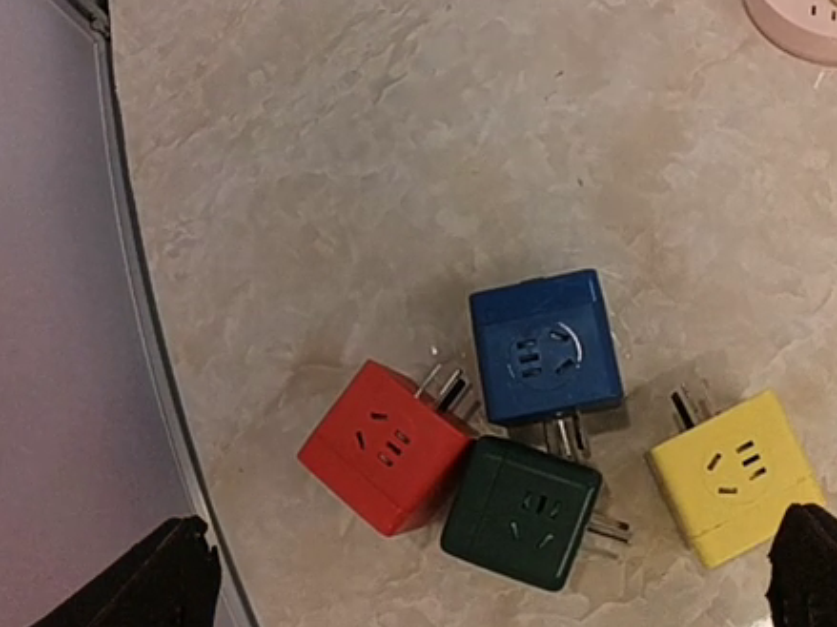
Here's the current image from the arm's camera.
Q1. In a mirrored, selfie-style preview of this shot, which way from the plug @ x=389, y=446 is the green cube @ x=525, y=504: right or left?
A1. left

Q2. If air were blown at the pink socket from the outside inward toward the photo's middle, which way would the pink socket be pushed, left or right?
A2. left

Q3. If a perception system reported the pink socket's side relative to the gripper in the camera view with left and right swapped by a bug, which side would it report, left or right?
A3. left

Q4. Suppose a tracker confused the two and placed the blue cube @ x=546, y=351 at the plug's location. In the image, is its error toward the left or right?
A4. left

